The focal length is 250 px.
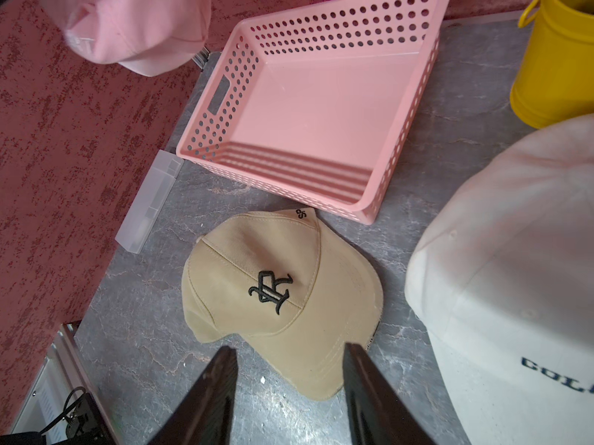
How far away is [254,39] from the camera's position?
0.446 m

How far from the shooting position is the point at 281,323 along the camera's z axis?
11.16 inches

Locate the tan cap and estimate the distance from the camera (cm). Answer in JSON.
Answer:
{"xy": [282, 270], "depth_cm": 28.5}

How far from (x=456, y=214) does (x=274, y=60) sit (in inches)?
16.73

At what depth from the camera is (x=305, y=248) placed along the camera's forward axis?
0.993 ft

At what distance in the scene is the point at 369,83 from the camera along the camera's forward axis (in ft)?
1.190

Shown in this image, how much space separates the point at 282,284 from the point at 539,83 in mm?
296

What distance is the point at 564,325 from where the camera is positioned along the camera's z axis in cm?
14.4

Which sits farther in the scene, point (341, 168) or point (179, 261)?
point (179, 261)

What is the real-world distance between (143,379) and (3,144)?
467mm

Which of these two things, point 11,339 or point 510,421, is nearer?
point 510,421

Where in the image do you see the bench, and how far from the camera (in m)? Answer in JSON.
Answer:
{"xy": [150, 347], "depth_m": 0.424}

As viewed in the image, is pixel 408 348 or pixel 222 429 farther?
pixel 408 348

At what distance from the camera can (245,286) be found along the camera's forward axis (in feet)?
0.895

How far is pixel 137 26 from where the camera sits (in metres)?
0.169

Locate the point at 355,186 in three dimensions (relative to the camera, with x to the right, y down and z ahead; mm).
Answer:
(76, -45, 331)

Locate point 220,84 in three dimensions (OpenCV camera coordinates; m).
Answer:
(-0.151, -0.253, 0.480)

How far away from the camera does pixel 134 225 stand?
1.660ft

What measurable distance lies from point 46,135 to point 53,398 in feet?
1.662
